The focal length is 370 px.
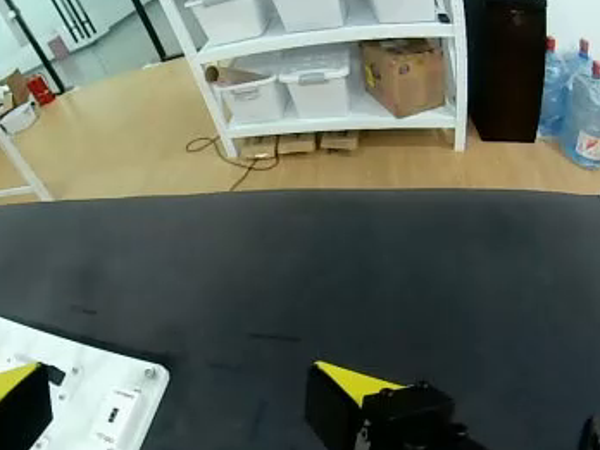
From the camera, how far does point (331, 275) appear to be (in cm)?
32.6

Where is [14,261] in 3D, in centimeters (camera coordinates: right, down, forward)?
(-42.1, 5.2, 42.3)

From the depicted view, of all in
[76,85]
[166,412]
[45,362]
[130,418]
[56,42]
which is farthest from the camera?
[76,85]

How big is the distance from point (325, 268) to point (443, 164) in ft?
4.246

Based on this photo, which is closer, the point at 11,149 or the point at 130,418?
the point at 130,418

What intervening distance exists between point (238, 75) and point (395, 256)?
138.4cm

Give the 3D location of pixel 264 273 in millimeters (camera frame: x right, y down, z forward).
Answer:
(-33, 45, 340)

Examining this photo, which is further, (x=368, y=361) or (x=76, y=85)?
(x=76, y=85)

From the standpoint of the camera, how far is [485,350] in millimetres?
250

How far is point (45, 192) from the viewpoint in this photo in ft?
5.326

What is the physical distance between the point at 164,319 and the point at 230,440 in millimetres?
138

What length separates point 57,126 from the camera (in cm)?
261.4

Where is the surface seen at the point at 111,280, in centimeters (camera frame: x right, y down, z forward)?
(-21.0, 6.2, 36.7)

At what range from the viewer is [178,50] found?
2903 millimetres

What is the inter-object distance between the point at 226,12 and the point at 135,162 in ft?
3.422

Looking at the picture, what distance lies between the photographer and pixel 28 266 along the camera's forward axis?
1.345ft

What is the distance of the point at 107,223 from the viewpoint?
17.34 inches

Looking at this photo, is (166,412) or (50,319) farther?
(50,319)

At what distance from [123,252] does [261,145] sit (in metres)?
1.421

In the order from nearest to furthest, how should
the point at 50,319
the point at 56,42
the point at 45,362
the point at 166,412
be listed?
the point at 166,412, the point at 45,362, the point at 50,319, the point at 56,42

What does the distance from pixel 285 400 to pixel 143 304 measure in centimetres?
17.9

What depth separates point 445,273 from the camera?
306 millimetres

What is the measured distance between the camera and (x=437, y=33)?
1146mm
